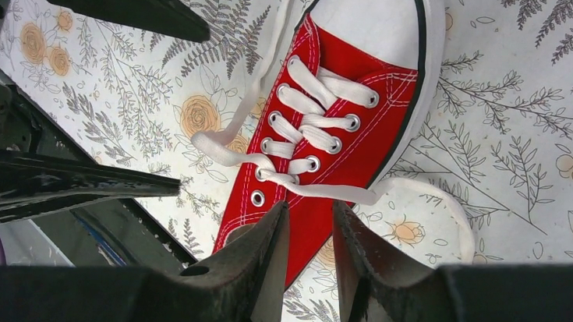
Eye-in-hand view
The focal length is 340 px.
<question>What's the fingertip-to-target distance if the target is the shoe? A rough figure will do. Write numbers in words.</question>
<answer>Six centimetres.</answer>
